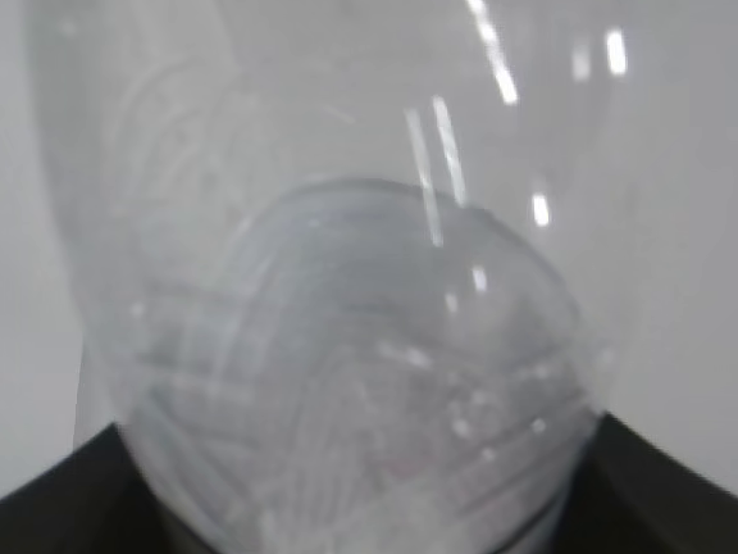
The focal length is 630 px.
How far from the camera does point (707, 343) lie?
13.69 inches

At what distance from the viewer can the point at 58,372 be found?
0.476m

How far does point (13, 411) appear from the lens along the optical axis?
16.71 inches

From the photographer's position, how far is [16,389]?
16.93 inches

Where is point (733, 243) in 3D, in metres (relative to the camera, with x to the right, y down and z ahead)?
(0.195, -0.018, 0.340)

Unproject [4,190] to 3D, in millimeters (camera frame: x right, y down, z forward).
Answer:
(-262, -62, 452)

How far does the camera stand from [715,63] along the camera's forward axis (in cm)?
34.0

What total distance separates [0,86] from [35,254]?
128mm

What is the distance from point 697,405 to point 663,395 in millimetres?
18

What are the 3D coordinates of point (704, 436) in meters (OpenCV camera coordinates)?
(0.183, 0.087, 0.352)

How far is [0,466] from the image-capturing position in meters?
0.406

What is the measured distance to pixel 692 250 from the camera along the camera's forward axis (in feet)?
1.141

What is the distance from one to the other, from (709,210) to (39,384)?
17.61 inches

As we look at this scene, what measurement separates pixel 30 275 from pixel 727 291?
0.457 meters

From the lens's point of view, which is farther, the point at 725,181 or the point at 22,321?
the point at 22,321

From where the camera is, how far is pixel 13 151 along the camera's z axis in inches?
18.43

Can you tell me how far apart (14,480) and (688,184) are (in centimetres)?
44.9

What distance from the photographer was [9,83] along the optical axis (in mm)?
467

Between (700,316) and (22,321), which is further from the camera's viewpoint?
(22,321)
